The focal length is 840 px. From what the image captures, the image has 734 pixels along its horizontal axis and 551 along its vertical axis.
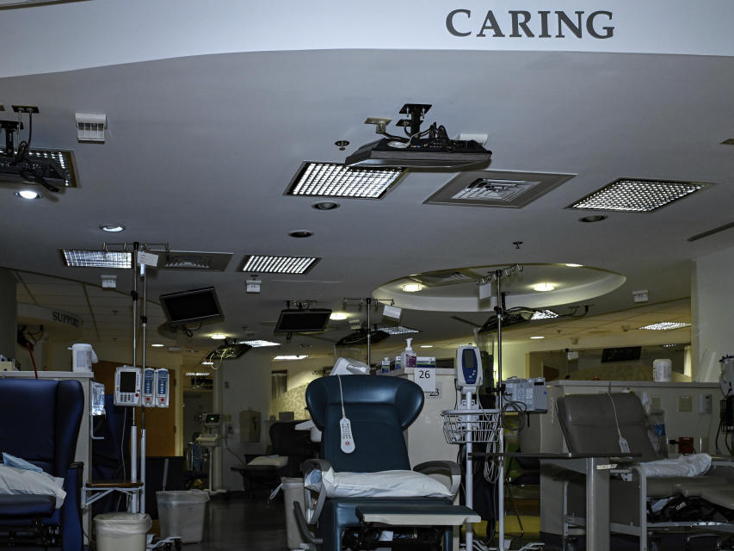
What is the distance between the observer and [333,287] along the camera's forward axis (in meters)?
10.6

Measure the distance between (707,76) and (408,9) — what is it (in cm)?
157

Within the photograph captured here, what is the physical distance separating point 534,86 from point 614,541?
4230 mm

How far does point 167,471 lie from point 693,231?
5523 mm

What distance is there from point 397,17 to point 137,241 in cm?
469

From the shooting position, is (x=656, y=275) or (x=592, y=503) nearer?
(x=592, y=503)

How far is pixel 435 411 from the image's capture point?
227 inches

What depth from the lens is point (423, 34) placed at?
3.91 metres

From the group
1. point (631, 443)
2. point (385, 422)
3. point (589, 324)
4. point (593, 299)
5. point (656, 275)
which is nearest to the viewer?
point (385, 422)

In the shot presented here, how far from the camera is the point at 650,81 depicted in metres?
4.27

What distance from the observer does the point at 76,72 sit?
418 cm

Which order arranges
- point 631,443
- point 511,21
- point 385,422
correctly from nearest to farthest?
1. point 511,21
2. point 385,422
3. point 631,443

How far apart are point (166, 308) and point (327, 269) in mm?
2080

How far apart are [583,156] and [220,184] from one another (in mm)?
2566

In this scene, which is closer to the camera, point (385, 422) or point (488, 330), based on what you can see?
point (385, 422)

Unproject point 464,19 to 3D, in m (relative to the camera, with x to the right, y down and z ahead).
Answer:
(0.46, -1.20, 3.91)

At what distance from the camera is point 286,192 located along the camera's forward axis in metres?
6.30

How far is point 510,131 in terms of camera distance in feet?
16.4

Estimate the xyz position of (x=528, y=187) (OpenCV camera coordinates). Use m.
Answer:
(1.19, -0.65, 6.14)

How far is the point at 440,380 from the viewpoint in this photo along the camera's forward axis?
5.83m

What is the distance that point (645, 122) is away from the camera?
485cm

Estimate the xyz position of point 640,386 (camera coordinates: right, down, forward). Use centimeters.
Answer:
(247, 100, 753)

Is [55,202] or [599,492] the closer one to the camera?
[599,492]
